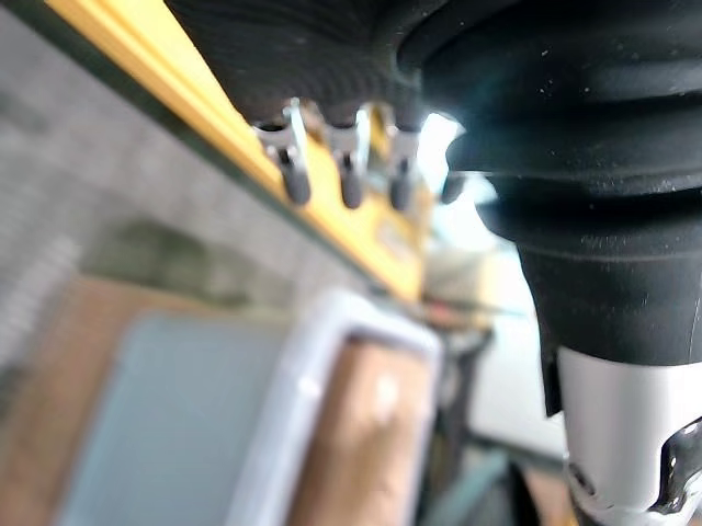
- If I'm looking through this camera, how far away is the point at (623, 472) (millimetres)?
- approx. 94 mm
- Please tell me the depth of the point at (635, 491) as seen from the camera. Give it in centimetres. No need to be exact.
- approx. 10 cm
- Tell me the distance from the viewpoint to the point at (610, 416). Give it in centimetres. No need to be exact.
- approx. 8 cm
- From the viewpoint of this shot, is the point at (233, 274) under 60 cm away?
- nope
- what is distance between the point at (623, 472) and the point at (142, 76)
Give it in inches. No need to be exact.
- approx. 23 in
